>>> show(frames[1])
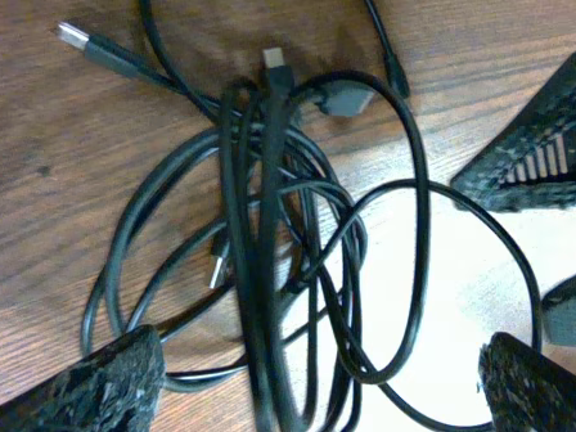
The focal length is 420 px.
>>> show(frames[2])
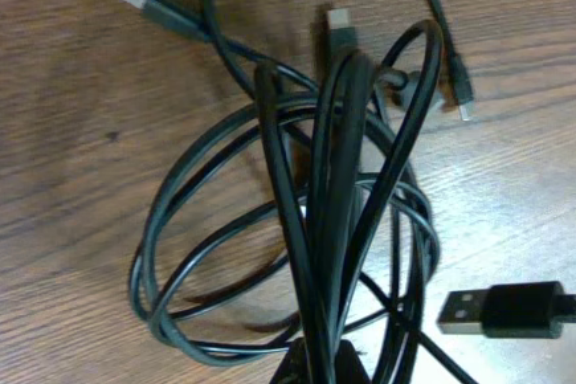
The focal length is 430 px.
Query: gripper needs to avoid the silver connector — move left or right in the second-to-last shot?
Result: right
